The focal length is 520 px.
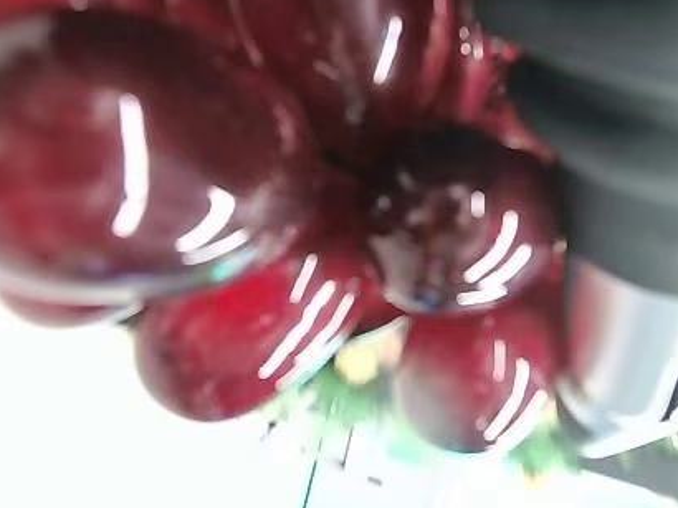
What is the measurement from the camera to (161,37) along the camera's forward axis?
0.057 meters

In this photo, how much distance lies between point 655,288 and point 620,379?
0.064 ft

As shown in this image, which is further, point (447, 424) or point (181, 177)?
point (447, 424)

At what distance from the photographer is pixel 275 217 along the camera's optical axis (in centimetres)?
6.2

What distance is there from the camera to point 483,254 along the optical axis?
6.8cm

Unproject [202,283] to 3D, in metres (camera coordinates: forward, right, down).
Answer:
(0.062, -0.016, 0.004)

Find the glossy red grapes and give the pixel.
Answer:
(169, 174)

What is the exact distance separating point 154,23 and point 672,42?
5.3 centimetres

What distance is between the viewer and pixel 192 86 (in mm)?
56

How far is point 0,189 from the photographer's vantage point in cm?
5.3

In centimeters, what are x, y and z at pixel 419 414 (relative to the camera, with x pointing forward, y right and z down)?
(9.4, 1.5, 2.9)

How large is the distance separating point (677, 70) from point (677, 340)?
0.041 metres

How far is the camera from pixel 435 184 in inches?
2.67

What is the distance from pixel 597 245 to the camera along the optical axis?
2.68 inches

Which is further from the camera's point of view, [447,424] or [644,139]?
[447,424]

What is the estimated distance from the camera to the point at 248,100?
0.060m

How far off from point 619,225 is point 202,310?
5.8 centimetres
